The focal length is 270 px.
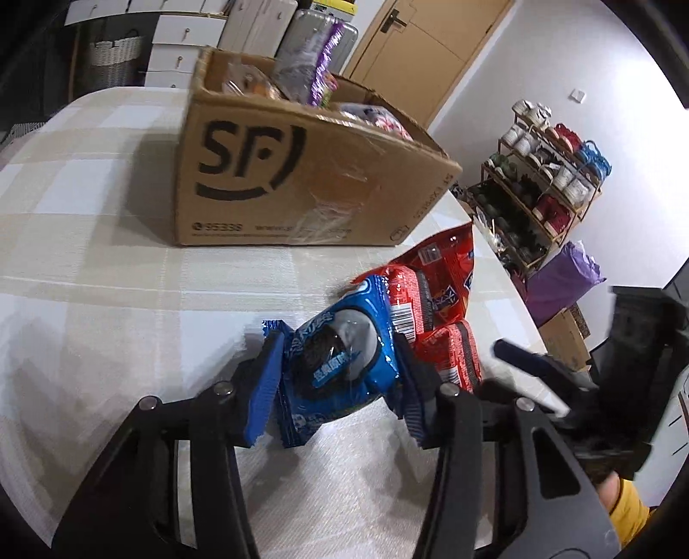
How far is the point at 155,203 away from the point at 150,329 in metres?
0.100

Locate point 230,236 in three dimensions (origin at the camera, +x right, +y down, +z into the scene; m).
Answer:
(-0.069, -0.022, 0.158)

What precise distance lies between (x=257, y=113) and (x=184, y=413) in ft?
0.391

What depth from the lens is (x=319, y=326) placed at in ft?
0.337

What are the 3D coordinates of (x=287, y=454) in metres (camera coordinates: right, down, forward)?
(-0.026, 0.093, 0.108)

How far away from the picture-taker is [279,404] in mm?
107

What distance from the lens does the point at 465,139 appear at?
7.607 feet

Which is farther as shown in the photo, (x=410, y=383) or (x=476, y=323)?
(x=476, y=323)

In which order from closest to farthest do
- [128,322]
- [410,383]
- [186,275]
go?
[410,383]
[128,322]
[186,275]

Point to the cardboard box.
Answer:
[301,171]

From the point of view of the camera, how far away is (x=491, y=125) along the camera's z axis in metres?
2.028

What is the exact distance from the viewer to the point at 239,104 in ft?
0.299

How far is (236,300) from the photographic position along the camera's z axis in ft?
0.487

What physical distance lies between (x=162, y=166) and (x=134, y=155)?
4.0cm

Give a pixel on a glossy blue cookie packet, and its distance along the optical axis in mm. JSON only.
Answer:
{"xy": [339, 366], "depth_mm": 91}

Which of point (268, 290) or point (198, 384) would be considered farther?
point (268, 290)

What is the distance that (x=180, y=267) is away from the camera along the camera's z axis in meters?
0.142

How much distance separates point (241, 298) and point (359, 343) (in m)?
0.090

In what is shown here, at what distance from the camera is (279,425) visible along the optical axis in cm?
11.1

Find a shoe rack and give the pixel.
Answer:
[542, 181]

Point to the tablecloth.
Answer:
(107,267)

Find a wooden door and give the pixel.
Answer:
(426, 51)
